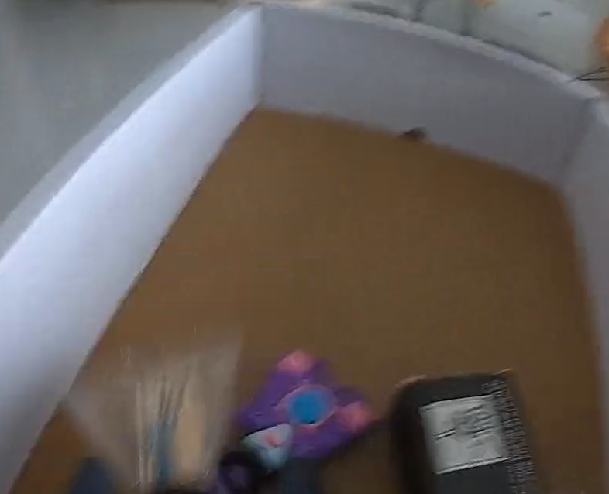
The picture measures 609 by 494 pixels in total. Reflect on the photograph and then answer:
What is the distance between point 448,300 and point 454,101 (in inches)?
7.52

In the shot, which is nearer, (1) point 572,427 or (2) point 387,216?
(1) point 572,427

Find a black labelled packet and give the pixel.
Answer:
[474,447]

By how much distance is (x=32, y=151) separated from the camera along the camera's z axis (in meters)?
1.463

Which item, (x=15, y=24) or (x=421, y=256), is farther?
(x=15, y=24)

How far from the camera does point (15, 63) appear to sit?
6.632ft

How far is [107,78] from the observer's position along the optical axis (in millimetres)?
1835

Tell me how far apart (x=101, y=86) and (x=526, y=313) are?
1909mm

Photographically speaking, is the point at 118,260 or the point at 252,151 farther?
the point at 252,151

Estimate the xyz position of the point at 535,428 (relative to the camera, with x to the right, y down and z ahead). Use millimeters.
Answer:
(147, 99, 251)

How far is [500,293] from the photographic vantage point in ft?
1.066

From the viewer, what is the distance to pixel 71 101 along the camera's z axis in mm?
1704

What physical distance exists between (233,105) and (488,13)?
261.9cm

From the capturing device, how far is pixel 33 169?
1.391 m

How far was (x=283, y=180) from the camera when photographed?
38.2cm

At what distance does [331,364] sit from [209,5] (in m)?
2.725

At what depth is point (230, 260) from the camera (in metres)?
0.314

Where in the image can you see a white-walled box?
(48, 245)

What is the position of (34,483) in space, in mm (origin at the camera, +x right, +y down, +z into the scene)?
(-136, 119, 192)
